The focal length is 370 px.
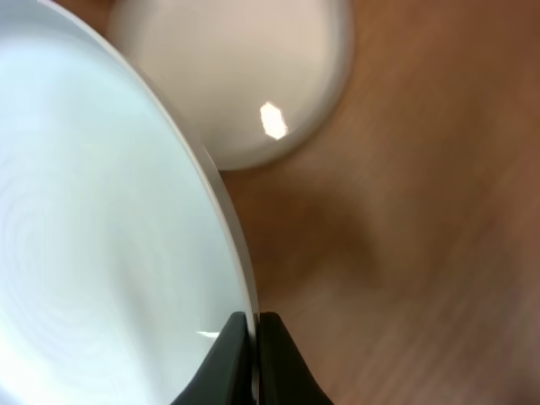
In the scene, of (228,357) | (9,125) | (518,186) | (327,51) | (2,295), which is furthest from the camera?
(327,51)

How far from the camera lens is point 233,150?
283 millimetres

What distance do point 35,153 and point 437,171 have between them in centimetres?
23.5

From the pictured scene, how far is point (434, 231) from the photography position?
0.253 m

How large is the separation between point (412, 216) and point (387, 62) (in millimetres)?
109

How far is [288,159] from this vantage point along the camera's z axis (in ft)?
0.900

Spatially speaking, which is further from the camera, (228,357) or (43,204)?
(43,204)

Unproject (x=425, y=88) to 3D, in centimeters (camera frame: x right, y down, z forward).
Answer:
(10.6, -7.8, 25.4)

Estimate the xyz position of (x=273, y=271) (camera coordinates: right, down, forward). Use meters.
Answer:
(0.003, 0.052, 0.277)

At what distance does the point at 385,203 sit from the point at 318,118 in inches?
3.02

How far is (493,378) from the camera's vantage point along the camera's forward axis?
245 millimetres

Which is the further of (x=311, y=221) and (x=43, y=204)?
(x=311, y=221)

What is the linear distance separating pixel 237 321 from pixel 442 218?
20.9 centimetres

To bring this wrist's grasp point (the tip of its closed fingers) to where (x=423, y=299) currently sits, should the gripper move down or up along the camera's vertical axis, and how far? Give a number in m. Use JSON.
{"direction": "down", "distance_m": 0.032}

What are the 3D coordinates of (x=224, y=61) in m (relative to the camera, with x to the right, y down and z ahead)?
(-0.036, -0.111, 0.285)

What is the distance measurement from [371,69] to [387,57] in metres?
0.013

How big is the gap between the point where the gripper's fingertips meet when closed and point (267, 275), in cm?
18.5

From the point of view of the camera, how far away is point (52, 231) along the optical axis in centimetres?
14.2

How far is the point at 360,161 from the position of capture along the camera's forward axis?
0.264 meters

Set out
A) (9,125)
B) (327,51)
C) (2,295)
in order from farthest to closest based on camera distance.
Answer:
(327,51) > (2,295) > (9,125)

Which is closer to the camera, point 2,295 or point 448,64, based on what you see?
point 2,295

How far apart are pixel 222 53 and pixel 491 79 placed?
0.625 ft

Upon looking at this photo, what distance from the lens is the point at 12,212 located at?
148mm

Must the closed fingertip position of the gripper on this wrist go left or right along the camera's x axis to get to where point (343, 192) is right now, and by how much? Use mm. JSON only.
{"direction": "right", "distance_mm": 58}

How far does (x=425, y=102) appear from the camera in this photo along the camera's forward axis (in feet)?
0.834

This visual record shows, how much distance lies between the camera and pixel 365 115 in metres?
0.263

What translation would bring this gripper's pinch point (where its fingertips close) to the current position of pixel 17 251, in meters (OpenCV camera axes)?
(-0.105, -0.013, 0.058)
